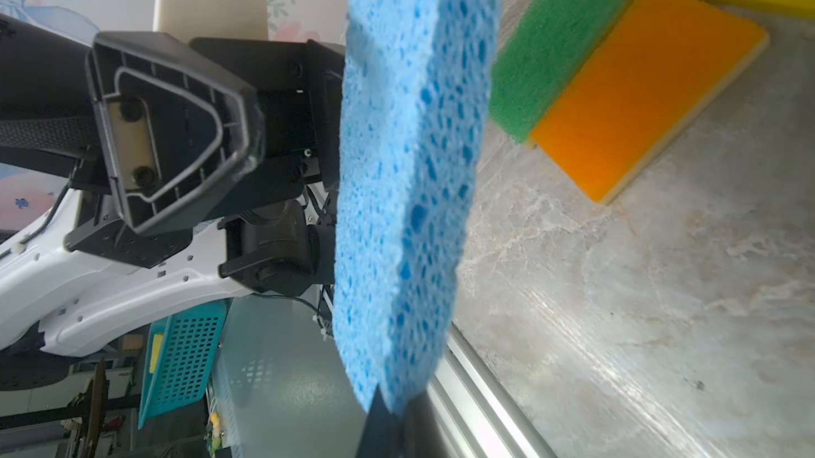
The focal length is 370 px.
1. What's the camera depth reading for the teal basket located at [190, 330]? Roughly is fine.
approximately 708 millimetres
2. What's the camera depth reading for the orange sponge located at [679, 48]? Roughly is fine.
approximately 213 millimetres
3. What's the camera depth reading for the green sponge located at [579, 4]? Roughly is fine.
approximately 264 millimetres
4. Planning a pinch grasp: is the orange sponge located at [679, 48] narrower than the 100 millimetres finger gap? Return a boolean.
true
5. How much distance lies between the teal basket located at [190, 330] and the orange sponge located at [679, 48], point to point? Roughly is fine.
approximately 812 millimetres
